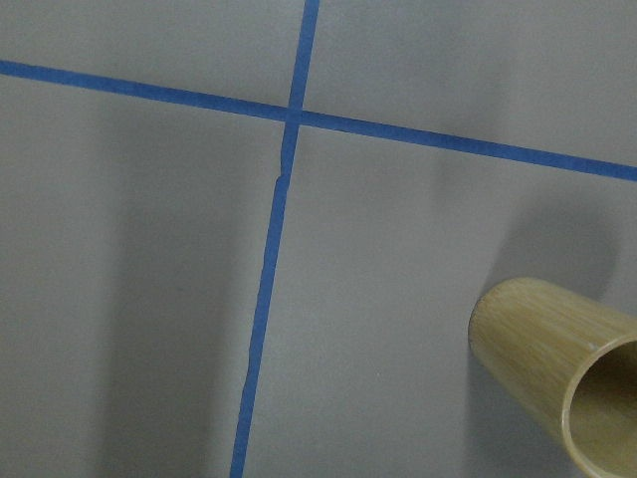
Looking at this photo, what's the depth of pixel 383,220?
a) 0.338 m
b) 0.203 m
a
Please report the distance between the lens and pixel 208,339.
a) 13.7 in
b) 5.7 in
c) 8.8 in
a
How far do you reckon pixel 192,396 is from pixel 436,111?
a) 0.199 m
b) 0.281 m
b
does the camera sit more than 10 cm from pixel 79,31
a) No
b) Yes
b
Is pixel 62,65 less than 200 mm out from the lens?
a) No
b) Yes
a
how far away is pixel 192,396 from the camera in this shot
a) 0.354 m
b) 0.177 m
a
